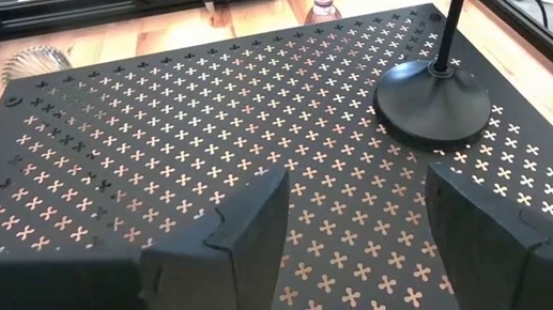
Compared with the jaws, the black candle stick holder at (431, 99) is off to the right.
